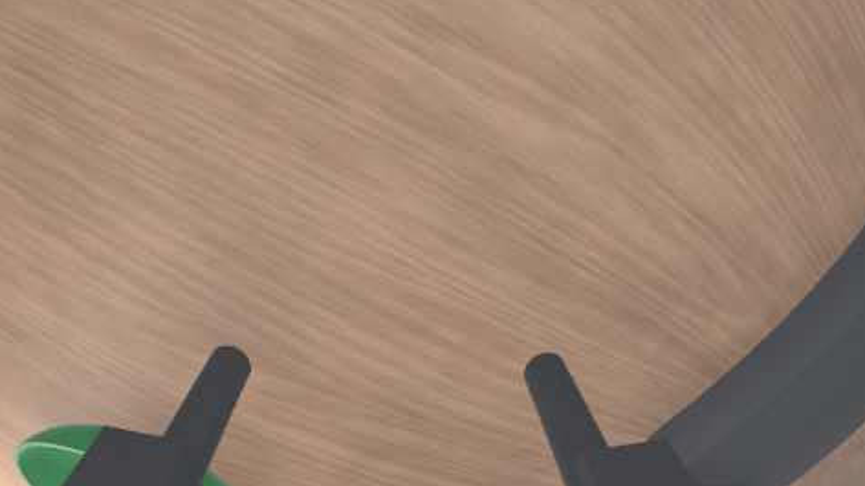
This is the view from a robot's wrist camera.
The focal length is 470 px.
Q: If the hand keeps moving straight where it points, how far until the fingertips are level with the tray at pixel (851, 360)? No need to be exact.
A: 37 millimetres
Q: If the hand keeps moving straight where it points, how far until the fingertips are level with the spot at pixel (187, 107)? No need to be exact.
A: 10 millimetres
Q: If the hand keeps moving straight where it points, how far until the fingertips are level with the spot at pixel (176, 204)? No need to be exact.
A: 18 millimetres
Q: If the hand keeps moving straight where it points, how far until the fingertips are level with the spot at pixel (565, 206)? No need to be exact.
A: 17 millimetres
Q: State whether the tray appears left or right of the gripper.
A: right
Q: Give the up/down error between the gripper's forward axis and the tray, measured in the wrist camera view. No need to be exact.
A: down by 53 millimetres
